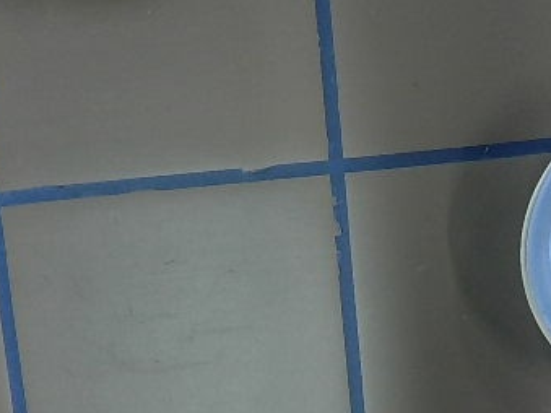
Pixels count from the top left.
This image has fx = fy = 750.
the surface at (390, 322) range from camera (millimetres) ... 513
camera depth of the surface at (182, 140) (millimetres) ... 523
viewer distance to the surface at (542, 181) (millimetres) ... 470
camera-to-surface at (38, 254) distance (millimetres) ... 537
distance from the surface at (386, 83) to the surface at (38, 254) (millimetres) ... 268
